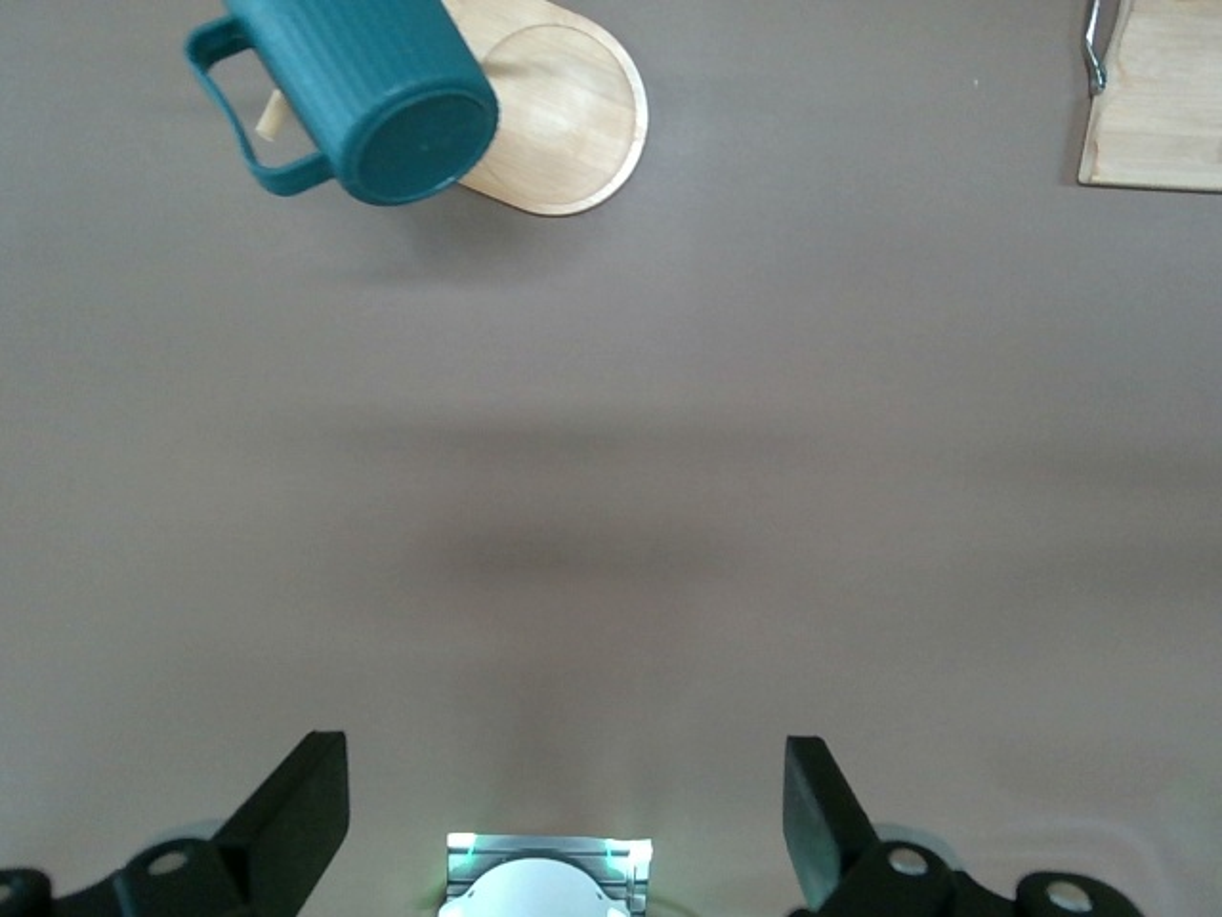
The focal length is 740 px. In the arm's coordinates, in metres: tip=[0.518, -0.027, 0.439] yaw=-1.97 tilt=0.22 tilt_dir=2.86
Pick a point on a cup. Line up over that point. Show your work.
Cup: pixel (373, 92)
Spot straight below the gripper: (587, 375)
Offset right in the image ≈ -0.073 m
Offset up in the image ≈ 0.160 m
Image right, in the arm's axes = (cos(yaw), sin(yaw)) = (cos(-1.97), sin(-1.97)) = (-0.389, -0.921)
Image up, in the arm's axes = (-sin(yaw), cos(yaw)) = (0.921, -0.389)
Move = offset right × image right + offset up × image up = -0.073 × (-0.389, -0.921) + 0.160 × (0.921, -0.389) = (0.176, 0.005) m
Target = tip + move = (0.518, -0.027) + (0.176, 0.005) = (0.694, -0.022) m
Distance to move = √(0.176² + 0.005²) = 0.176 m
Lined up already (within 0.02 m)? 0.176 ≥ 0.02, so no
